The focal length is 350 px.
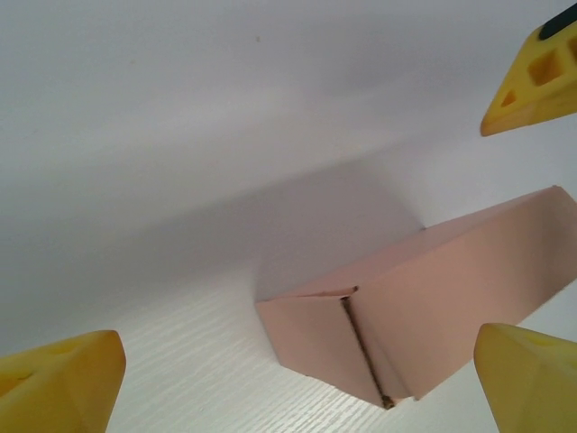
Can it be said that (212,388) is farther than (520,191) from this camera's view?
No

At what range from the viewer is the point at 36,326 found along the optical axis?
0.552ft

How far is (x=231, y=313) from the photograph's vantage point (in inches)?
8.11

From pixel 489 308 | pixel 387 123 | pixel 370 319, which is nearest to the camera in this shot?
pixel 370 319

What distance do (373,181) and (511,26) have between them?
0.319 meters

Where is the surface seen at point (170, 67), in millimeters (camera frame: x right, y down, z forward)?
(-75, -98, 230)

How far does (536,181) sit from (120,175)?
1.269 feet

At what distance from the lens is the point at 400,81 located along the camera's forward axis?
12.41 inches

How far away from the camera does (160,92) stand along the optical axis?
0.731 ft

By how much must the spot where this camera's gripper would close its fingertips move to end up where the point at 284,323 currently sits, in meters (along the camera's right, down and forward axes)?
(-0.003, 0.020, 0.086)

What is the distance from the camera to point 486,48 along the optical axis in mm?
385

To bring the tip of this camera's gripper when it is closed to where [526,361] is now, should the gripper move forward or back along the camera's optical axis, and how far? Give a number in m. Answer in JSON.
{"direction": "back", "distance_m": 0.020}

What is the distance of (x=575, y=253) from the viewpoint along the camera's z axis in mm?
176

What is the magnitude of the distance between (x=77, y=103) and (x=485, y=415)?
347 millimetres

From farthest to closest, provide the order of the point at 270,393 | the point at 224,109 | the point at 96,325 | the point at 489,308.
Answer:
the point at 224,109, the point at 270,393, the point at 96,325, the point at 489,308

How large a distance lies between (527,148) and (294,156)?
276 mm

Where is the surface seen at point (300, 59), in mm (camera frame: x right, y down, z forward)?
(12, -123, 276)

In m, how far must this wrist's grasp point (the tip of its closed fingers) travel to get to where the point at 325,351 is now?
0.060

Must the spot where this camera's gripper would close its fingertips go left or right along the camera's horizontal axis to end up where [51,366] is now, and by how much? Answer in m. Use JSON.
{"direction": "left", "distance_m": 0.050}

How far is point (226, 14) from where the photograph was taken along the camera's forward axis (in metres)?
0.259

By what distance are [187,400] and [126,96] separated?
17.8 cm

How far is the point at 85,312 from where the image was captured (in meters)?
0.177

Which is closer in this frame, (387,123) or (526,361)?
(526,361)

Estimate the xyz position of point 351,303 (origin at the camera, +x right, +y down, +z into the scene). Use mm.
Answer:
(22, 29, 119)

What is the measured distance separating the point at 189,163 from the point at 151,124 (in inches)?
1.31

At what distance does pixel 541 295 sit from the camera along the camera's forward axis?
0.516 feet
